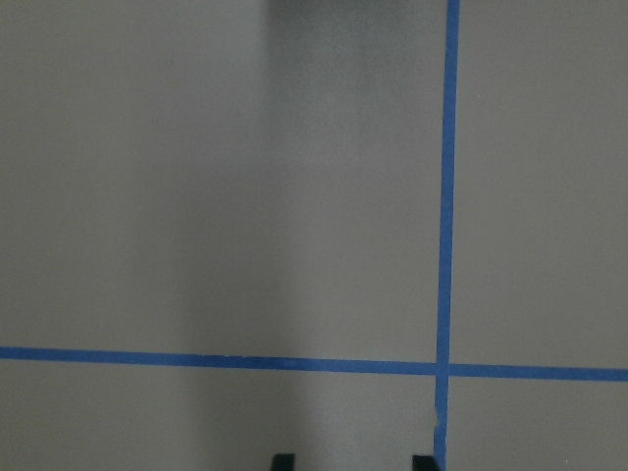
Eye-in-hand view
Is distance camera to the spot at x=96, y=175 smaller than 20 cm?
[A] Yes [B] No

[B]

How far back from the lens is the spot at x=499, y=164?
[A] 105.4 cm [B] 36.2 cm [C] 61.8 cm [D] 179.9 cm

[B]

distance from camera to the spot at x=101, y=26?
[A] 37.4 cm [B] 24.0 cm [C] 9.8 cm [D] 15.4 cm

[A]

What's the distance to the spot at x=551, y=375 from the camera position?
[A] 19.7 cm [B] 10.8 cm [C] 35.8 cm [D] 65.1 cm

[C]

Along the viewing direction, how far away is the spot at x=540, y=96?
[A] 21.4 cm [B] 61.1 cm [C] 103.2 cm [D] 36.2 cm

[D]

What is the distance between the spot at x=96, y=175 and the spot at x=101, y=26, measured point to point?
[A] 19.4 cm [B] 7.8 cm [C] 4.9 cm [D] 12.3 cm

[D]

